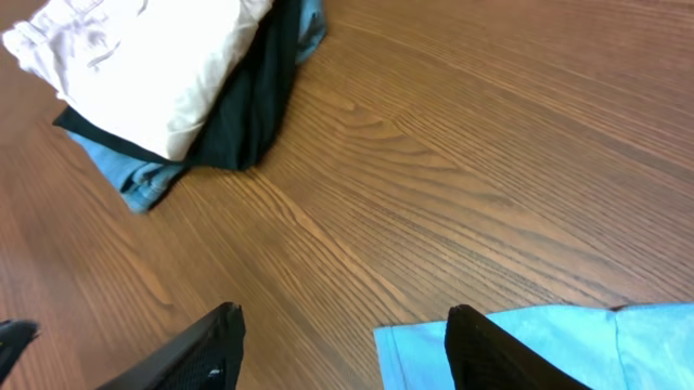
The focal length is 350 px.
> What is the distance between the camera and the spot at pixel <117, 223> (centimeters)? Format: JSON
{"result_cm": 43.1}
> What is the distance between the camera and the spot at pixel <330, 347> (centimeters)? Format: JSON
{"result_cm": 29.6}
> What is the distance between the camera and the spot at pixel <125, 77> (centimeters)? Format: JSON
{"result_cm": 32.6}
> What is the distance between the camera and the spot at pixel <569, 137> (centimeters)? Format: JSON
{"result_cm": 29.7}
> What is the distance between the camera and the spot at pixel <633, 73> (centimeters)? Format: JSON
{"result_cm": 29.9}
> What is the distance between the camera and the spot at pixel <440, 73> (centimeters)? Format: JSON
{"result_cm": 36.1}
